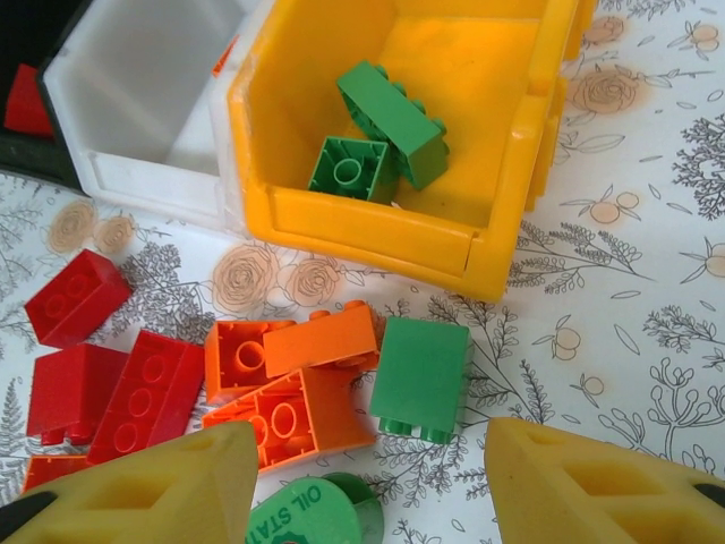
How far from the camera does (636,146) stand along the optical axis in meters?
0.202

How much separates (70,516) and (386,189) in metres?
0.177

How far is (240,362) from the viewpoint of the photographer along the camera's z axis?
0.197 meters

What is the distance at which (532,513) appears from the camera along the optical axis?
7.1 centimetres

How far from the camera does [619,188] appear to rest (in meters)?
0.197

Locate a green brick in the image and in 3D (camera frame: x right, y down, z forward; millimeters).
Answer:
[420, 377], at (20, 39, 162)

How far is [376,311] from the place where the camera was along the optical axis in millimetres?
210

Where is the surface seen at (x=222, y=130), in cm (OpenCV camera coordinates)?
(-6.0, -5.9, 18.6)

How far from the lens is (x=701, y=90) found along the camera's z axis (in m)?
0.202

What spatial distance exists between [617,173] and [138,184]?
0.239 meters

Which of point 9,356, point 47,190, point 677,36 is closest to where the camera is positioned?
point 677,36

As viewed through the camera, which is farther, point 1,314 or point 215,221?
point 1,314

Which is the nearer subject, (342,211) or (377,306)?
(342,211)

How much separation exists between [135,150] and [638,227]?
0.274m

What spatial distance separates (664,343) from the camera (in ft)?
0.559

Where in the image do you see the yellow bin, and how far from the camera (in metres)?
(374, 227), 0.179 metres

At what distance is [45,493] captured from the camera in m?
0.063

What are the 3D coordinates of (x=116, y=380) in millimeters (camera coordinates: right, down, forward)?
(-128, 56, 225)

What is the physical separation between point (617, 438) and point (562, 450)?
11.3 centimetres
